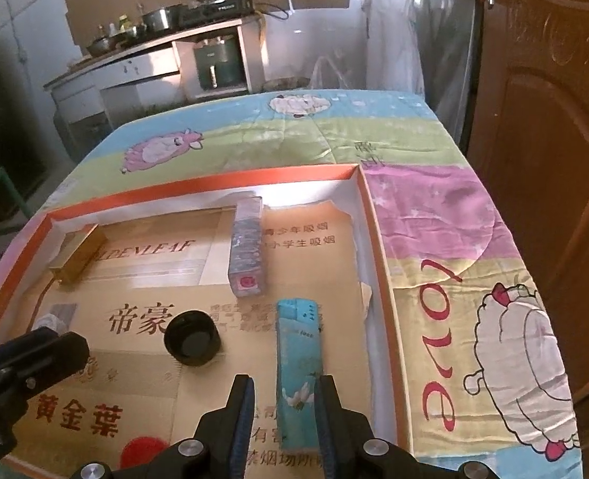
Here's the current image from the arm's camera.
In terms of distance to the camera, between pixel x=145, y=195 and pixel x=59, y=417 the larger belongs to pixel x=145, y=195.
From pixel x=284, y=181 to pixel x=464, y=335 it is 6.6 inches.
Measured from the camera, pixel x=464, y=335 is 6.5 inches away.
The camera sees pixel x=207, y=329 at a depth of 6.6 inches.
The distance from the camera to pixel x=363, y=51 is 66.0 inches.
